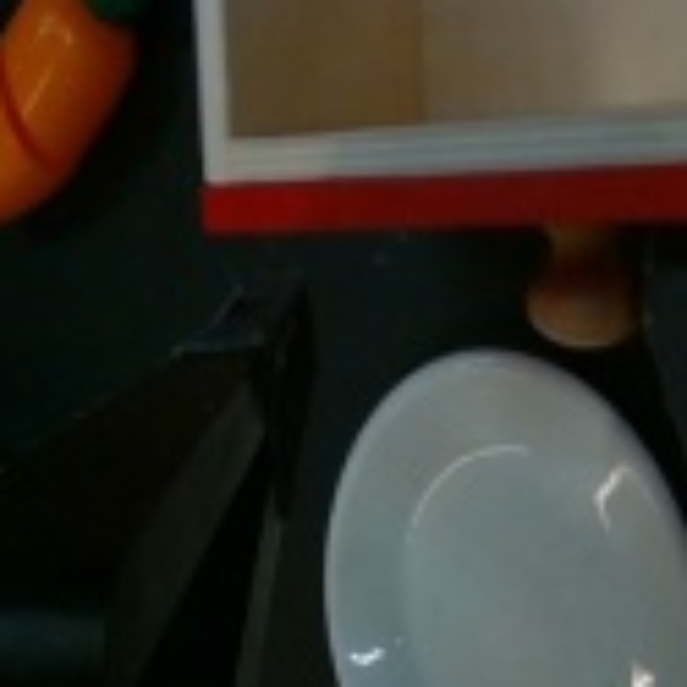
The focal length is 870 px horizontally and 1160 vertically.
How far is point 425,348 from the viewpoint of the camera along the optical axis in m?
0.215

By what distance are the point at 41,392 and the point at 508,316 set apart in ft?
0.512

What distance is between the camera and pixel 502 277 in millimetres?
203

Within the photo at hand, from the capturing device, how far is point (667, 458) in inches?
7.44

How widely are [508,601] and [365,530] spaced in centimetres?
3.7

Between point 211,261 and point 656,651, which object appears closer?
point 656,651

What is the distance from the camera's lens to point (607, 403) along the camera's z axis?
19.3 cm

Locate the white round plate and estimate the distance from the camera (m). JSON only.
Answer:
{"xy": [530, 601], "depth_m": 0.204}

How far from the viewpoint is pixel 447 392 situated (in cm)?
20.4

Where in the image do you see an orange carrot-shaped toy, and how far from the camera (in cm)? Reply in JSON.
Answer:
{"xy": [57, 85], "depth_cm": 24.0}

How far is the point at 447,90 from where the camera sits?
0.201 metres

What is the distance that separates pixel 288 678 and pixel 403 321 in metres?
0.081

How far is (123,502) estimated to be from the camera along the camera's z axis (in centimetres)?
8.6

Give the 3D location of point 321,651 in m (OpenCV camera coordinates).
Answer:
(-0.005, 0.060, 0.238)

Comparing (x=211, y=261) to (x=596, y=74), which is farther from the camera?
(x=211, y=261)

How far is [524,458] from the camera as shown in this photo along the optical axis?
20.1 centimetres

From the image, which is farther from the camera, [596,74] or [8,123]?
[8,123]

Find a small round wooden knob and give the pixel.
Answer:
[574, 305]

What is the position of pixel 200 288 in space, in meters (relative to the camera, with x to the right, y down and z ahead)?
(-0.040, -0.012, 0.249)

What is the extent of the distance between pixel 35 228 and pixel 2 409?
0.047 m
